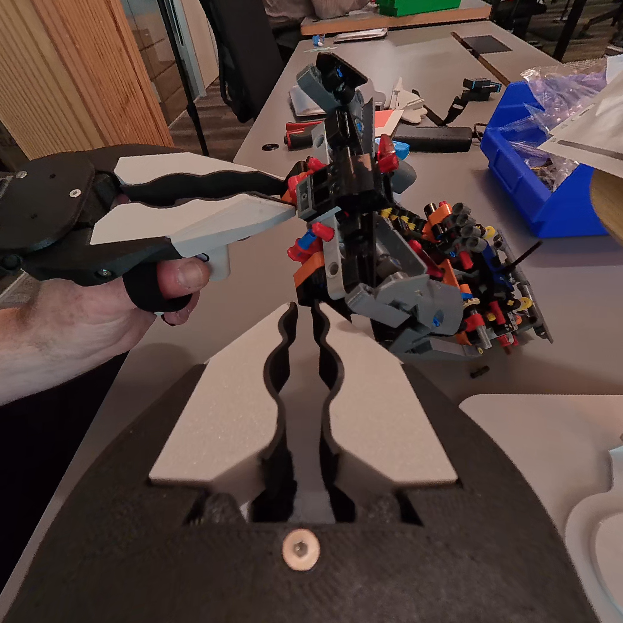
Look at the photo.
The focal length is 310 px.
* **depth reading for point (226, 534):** 5 cm
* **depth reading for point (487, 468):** 6 cm
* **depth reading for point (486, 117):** 66 cm
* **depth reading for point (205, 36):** 400 cm
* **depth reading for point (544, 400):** 24 cm
